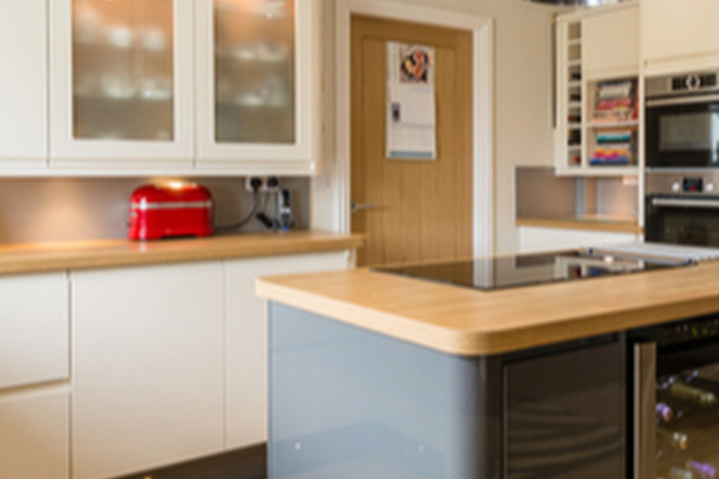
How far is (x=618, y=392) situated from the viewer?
1469 mm

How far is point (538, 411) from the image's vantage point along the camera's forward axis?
4.52 feet

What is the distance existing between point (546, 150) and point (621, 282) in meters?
2.95

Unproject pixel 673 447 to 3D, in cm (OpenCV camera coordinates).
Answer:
(66, 44, 161)

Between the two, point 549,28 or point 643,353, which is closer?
point 643,353

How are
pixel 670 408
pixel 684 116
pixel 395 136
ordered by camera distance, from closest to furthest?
1. pixel 670 408
2. pixel 684 116
3. pixel 395 136

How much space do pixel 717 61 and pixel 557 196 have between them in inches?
67.1

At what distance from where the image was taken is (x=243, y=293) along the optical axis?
3.14 metres

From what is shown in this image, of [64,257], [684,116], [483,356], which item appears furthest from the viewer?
[684,116]

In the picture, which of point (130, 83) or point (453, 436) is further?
point (130, 83)

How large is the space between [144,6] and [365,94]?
4.08 feet

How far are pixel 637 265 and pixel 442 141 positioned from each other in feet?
7.81

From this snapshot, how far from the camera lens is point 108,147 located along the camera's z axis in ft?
10.1

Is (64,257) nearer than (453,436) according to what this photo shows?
No

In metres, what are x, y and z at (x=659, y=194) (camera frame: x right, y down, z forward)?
(1.40, -0.20, 3.50)

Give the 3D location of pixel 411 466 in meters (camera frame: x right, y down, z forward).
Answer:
(0.10, 0.40, 1.47)

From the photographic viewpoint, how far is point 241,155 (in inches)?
130

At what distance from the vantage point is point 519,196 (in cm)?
452

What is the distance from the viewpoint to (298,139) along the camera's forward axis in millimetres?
3416

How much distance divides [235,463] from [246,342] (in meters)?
0.46

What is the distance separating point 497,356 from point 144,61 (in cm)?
222

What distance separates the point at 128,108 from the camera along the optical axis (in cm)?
311

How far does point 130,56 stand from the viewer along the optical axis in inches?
122
